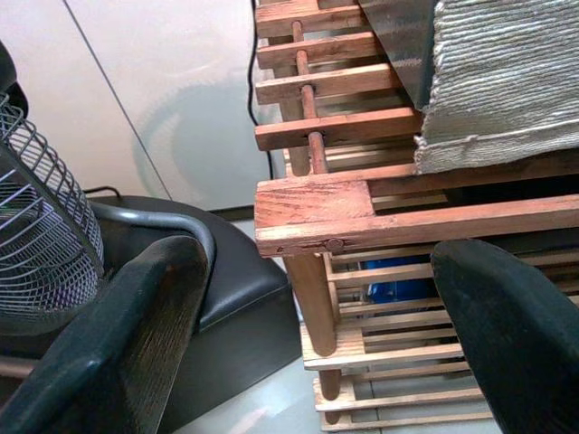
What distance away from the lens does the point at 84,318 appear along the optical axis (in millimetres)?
62

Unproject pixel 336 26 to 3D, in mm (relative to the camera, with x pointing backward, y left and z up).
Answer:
(-318, -38, 164)

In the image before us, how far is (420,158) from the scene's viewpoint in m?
0.154

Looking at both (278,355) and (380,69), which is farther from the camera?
(278,355)

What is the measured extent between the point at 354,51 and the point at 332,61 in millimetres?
19

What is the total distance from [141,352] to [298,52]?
0.268 metres

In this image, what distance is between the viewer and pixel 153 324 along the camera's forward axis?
0.222ft

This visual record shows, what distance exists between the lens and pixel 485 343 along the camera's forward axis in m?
0.077

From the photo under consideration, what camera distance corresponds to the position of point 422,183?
18.4 cm

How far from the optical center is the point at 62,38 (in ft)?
1.916

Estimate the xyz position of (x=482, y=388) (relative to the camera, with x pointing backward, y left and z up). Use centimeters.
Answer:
(-8.0, -4.1, -3.7)

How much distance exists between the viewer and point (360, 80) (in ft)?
0.804

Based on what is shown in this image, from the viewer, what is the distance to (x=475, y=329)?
81 mm

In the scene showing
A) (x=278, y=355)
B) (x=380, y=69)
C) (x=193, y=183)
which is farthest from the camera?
(x=193, y=183)

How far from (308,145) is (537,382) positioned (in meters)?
0.189

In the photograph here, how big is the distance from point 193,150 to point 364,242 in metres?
0.660

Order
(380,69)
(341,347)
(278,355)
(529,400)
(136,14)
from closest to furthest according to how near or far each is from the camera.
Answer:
(529,400) < (380,69) < (341,347) < (136,14) < (278,355)

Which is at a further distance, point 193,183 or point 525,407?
point 193,183

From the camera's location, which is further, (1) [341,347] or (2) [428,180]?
(1) [341,347]

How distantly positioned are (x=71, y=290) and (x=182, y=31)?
0.416 metres

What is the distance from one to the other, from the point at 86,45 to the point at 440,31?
65.1cm

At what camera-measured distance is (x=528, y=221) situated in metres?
0.169

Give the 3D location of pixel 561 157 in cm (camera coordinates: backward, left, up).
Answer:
(-17.6, -12.9, 2.8)
